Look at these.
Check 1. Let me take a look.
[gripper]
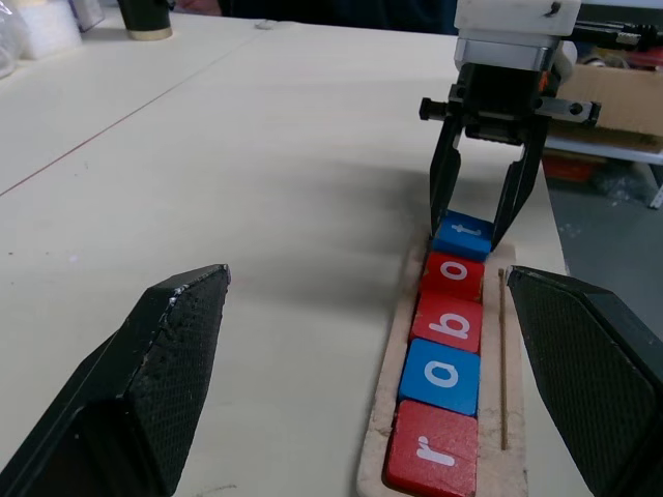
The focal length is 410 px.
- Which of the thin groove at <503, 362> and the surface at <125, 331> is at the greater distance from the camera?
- The thin groove at <503, 362> lies farther out.
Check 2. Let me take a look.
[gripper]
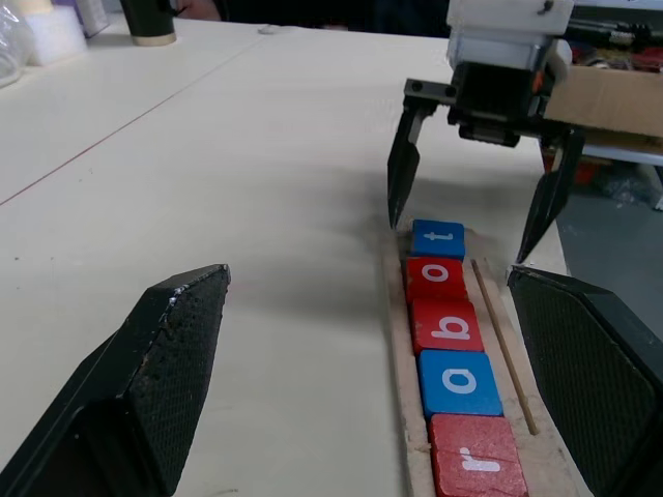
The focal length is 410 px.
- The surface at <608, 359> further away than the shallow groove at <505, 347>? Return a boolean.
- False
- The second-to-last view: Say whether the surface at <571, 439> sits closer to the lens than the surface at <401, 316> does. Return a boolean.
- True
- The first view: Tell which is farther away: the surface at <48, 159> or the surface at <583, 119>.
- The surface at <48, 159> is the more distant one.
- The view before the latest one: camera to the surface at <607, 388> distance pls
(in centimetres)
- Close to 6.6 cm.
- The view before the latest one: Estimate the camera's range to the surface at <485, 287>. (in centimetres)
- Roughly 23.4 cm.
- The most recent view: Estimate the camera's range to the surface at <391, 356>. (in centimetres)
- Looks like 20.2 cm.
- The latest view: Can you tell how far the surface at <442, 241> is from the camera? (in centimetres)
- About 24.4 cm.
